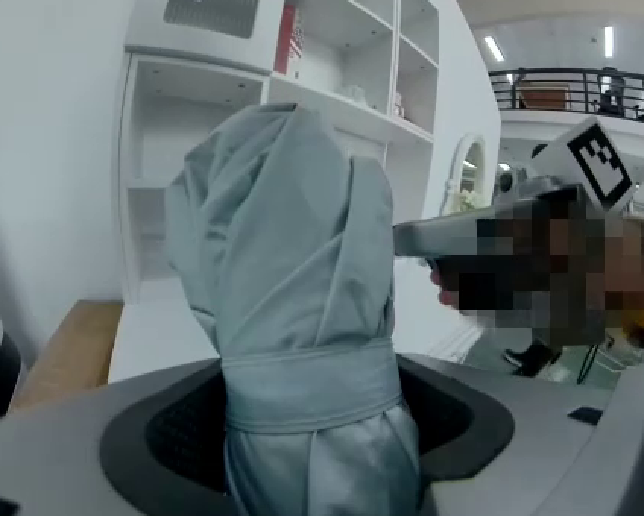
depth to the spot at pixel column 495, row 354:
1.521 metres
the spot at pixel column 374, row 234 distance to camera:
0.095 metres
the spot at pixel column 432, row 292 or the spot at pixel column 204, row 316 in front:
The spot at pixel column 204, row 316
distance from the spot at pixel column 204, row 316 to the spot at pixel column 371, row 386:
0.077 metres
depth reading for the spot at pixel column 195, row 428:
0.069 metres
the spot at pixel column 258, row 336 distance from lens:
0.083 metres
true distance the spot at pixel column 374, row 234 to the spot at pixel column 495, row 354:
2.112 metres
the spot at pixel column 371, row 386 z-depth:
0.085 metres
